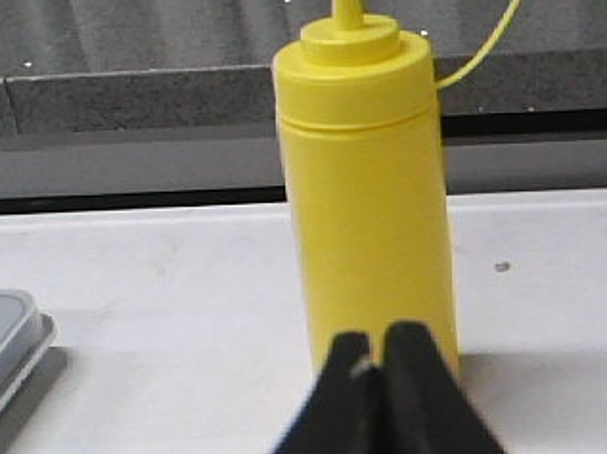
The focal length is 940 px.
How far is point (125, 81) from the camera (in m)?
0.588
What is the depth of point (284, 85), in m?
0.341
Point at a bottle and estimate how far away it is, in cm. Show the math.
Position in the image: (357, 104)
Opposite edges: (284, 171), (440, 156)
Apparent size = sqrt((440 - 284)^2 + (171 - 156)^2) = 157 px
Actual size ≈ 5.9 cm
Distance from the camera = focal length * actual size / apparent size = 940 * 5.9 / 157 = 35.3 cm
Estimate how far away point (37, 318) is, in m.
0.459
